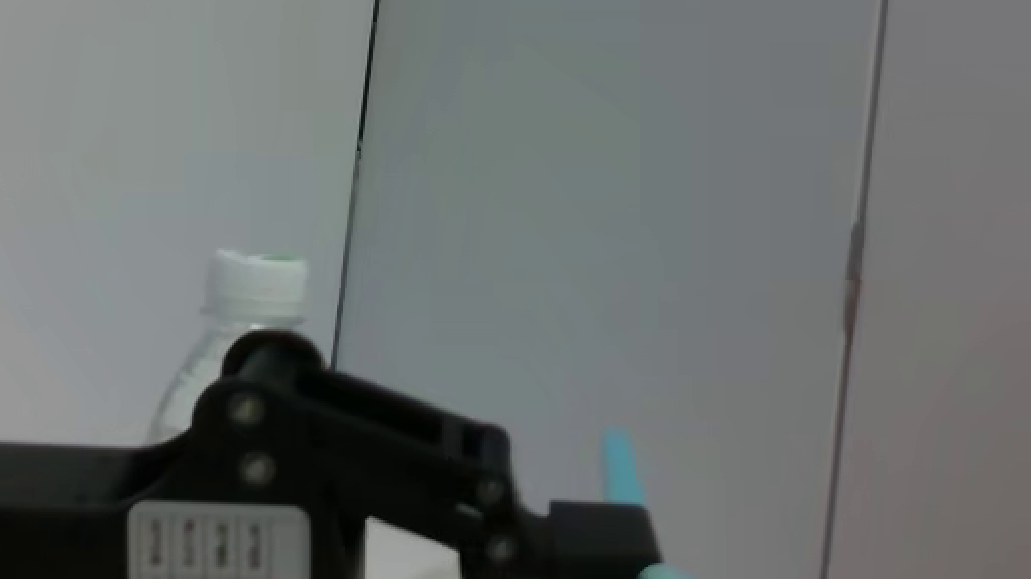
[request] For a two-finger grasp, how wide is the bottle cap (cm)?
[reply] Best guess: 1.8 cm.
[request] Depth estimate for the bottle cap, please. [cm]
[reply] Looks like 37.5 cm.
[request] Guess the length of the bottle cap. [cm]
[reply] I make the bottle cap about 2.9 cm.
